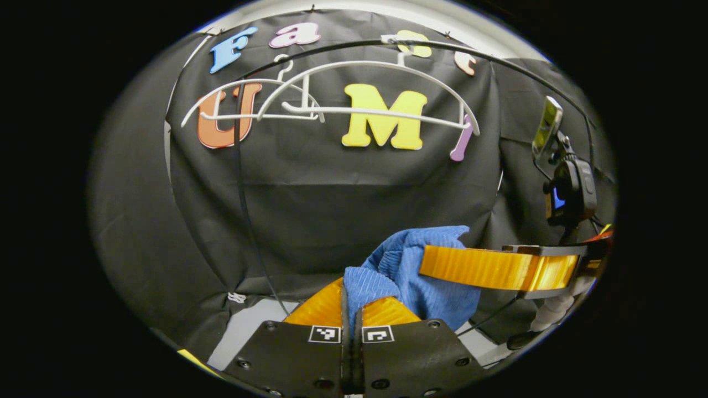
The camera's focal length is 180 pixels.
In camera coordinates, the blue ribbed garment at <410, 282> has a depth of 5.6 in.
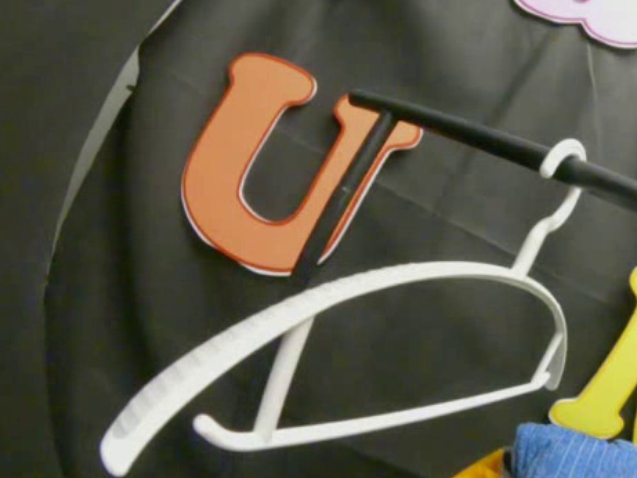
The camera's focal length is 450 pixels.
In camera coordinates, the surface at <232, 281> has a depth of 22.6 in.
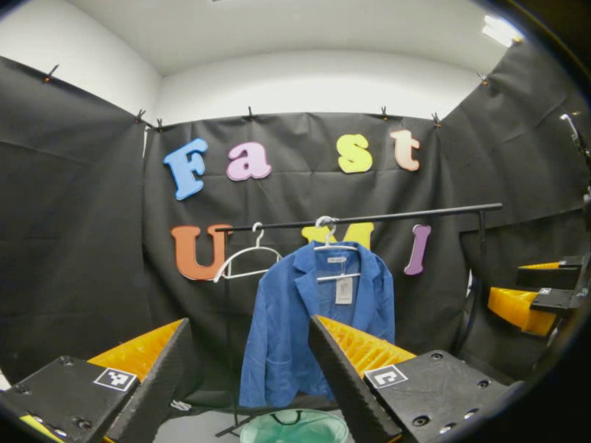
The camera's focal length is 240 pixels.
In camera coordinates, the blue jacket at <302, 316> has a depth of 21.2 in.
